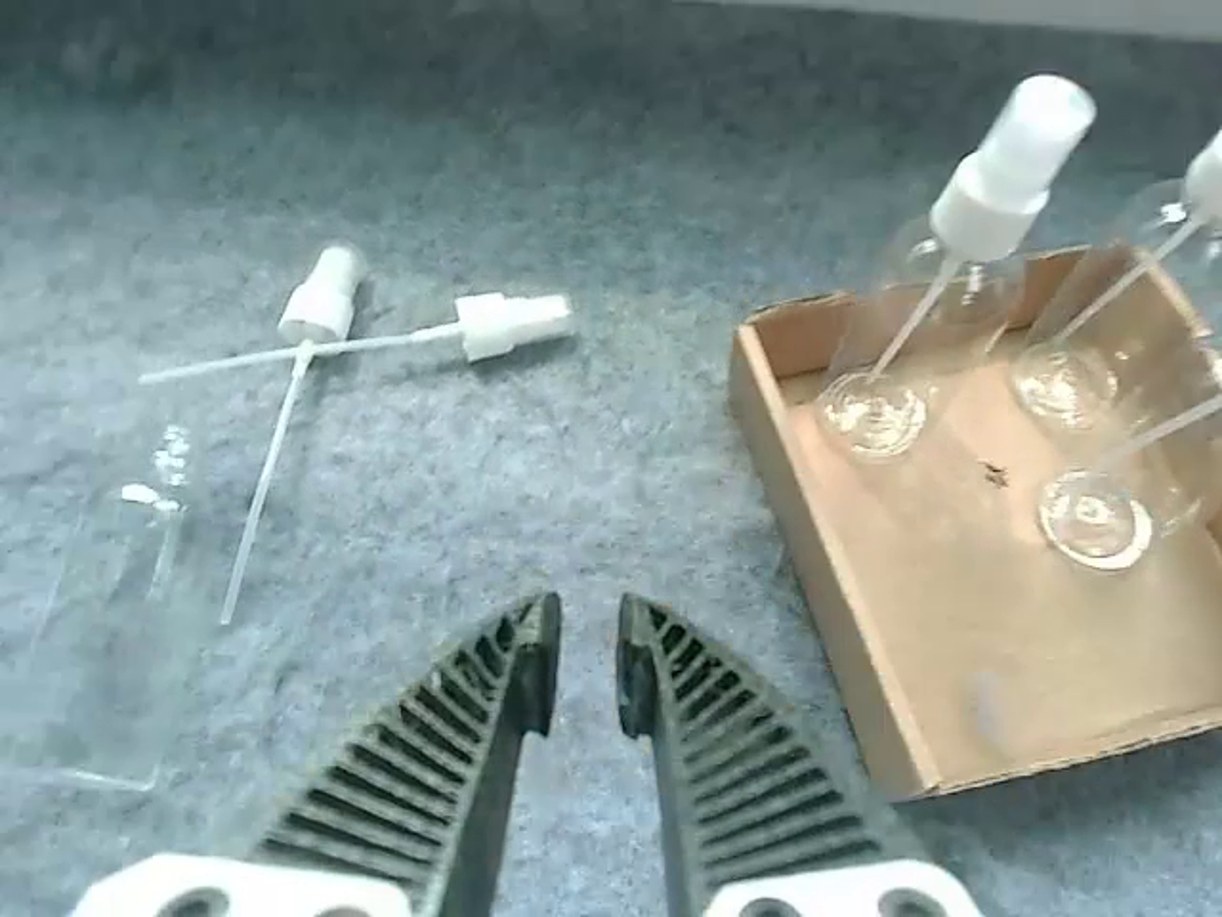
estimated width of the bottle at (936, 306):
37 mm
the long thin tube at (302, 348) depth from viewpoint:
311 mm
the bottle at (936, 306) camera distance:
238 mm
